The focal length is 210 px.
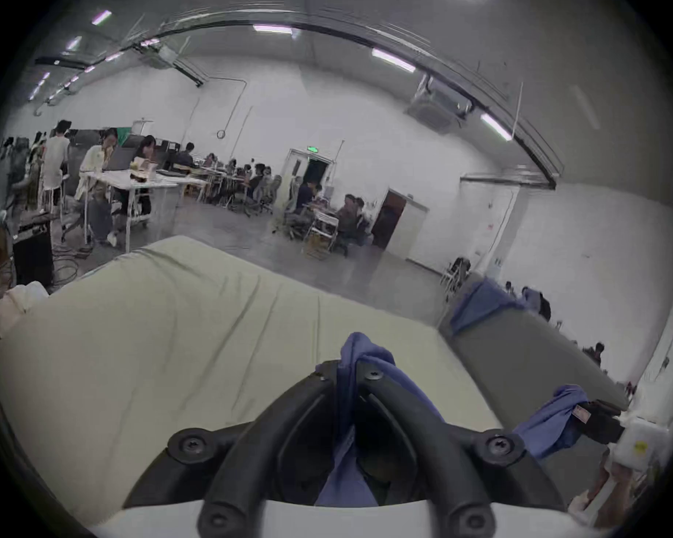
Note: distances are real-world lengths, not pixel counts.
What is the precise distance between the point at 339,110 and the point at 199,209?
5367 mm

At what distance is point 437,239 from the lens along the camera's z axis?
285.25 inches

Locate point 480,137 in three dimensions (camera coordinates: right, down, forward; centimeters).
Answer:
(492.5, -458.9, 512.6)

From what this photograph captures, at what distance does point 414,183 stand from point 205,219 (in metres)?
6.416

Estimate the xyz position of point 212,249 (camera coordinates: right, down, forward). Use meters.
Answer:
(-0.788, -0.123, 1.182)

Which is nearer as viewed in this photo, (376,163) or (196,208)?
(196,208)

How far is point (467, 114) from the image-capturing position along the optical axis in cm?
253.3

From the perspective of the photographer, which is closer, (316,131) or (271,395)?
(271,395)

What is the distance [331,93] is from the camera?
5.404 metres

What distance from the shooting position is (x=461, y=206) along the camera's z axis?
6787mm

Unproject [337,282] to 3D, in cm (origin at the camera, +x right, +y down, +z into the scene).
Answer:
(1.8, 20.1, 304.3)

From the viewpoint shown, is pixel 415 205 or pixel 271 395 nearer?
pixel 271 395

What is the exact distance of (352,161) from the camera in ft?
20.693

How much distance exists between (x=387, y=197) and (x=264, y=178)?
13.893ft

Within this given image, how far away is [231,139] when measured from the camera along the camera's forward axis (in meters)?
5.771

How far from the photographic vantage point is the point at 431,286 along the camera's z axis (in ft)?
18.064

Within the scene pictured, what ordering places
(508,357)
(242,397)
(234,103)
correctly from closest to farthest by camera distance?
(242,397) < (508,357) < (234,103)

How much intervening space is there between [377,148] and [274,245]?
516.9cm

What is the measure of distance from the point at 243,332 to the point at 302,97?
767.9 cm

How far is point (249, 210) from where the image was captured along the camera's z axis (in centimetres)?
448.3

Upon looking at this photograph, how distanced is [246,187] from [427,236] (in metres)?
6.211

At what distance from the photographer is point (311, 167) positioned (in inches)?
249.47

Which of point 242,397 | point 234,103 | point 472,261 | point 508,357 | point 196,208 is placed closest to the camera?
point 242,397
